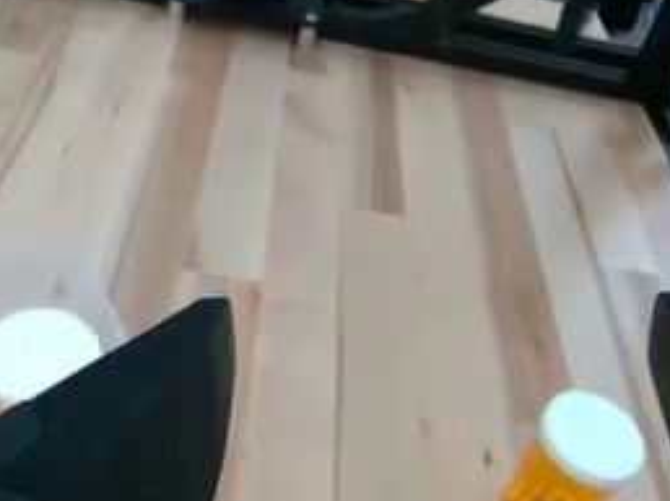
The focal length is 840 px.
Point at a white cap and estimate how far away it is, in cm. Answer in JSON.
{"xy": [590, 434], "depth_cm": 35.9}
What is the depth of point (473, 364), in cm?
46.7
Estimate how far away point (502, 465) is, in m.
0.417
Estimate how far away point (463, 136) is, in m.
0.652
